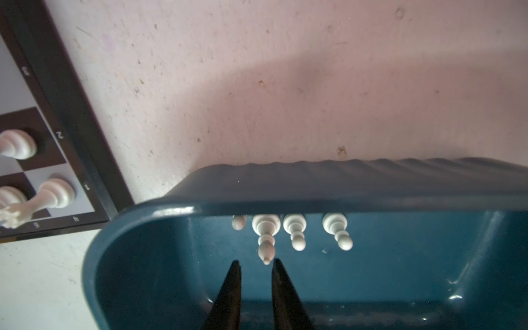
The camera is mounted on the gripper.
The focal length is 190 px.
Which side of the dark teal plastic tray at (x=433, y=268) do I nudge, right or left, so it ends up farther from the middle of the image?
Left
If you were moving the dark teal plastic tray at (x=433, y=268) instead, would you move it left or right, as the camera sees it, to put it dead centre?
Left
